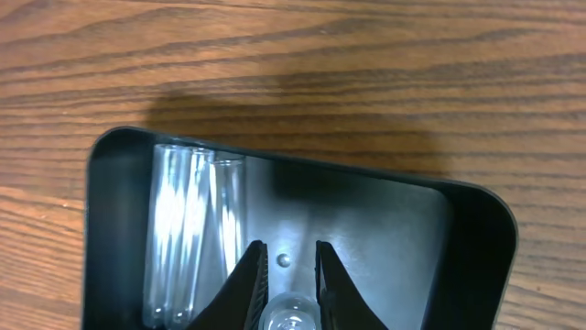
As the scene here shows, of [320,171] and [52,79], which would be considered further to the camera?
[52,79]

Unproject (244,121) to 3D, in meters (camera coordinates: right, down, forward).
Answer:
(-0.026, -0.026, 0.167)

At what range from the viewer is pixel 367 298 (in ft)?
0.552

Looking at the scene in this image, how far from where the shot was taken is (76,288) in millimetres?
203

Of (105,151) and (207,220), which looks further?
(207,220)

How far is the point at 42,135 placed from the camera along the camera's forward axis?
0.639ft

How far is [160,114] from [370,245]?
14.3 cm

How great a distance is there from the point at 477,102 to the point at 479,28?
35mm

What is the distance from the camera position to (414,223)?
0.522 feet

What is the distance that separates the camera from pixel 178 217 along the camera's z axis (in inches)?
6.96

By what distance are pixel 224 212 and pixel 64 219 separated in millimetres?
115

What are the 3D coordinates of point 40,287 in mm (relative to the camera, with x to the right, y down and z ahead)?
(-175, 84, 208)

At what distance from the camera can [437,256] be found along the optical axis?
0.522 feet

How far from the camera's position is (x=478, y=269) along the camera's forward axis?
0.428 feet

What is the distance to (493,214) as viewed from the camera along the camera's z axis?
0.125 metres

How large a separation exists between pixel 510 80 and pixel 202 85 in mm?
159

